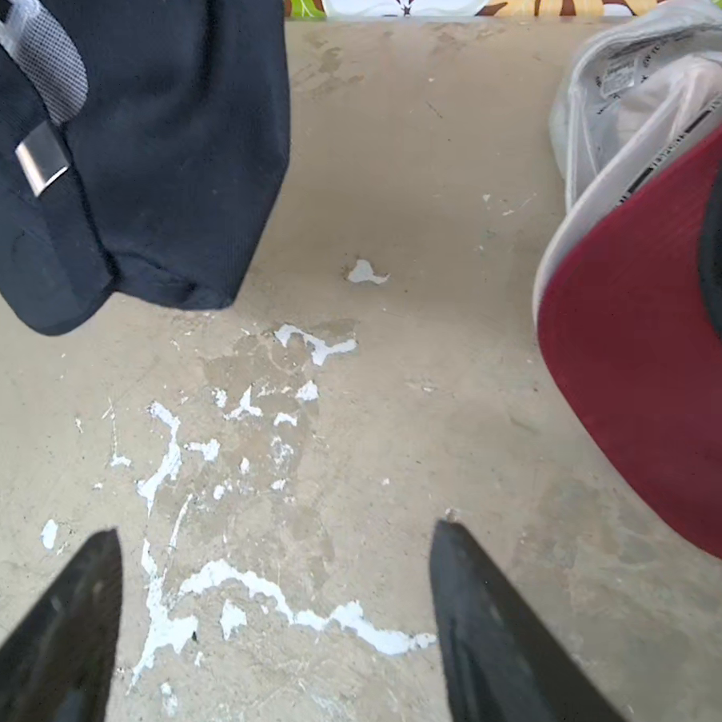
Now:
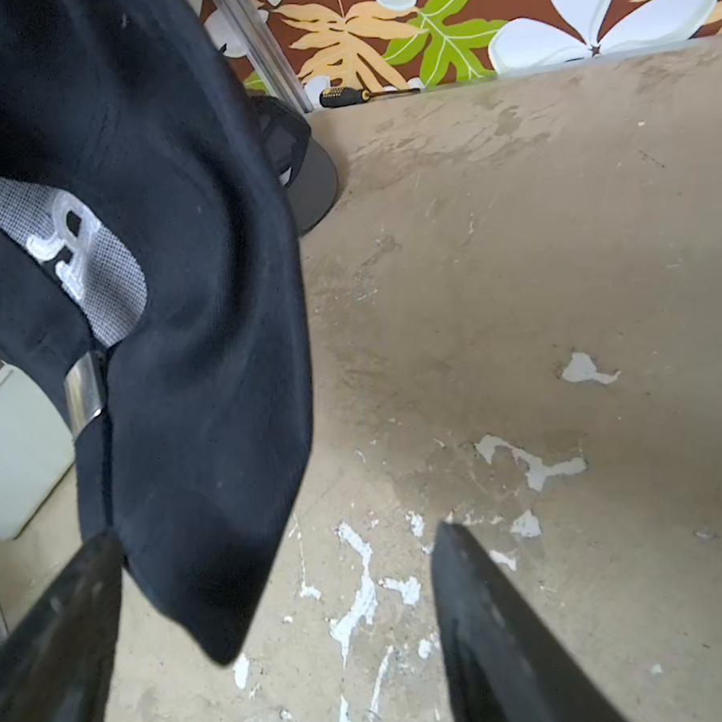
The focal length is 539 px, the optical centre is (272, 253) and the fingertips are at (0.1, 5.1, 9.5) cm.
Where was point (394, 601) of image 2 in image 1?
[196, 459]
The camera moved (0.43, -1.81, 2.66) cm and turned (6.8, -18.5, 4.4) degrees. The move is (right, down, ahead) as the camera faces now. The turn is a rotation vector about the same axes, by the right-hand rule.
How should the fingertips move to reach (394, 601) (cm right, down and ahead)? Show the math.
In image 1: (196, 459)
Lens distortion: small, but non-square pixels can throw off triangulation
Depth ≈ 30.9 cm
Right of the camera ≈ 7.0 cm
Down from the camera ≈ 18.6 cm
Offset = (right, down, depth) - fingertips = (7.0, 18.6, 30.9) - (0.1, 5.1, 9.5) = (6.9, 13.5, 21.4) cm
Would the fingertips close on that exact spot? no
